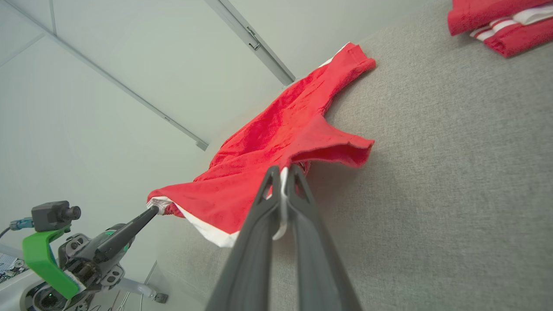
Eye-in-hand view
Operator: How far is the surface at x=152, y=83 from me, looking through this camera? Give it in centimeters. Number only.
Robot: 104.9
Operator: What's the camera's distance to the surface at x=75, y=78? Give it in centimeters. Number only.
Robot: 98.9
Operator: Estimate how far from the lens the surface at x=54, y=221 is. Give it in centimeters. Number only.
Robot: 21.1
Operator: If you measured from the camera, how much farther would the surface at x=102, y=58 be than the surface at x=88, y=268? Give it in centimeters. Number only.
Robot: 76.2
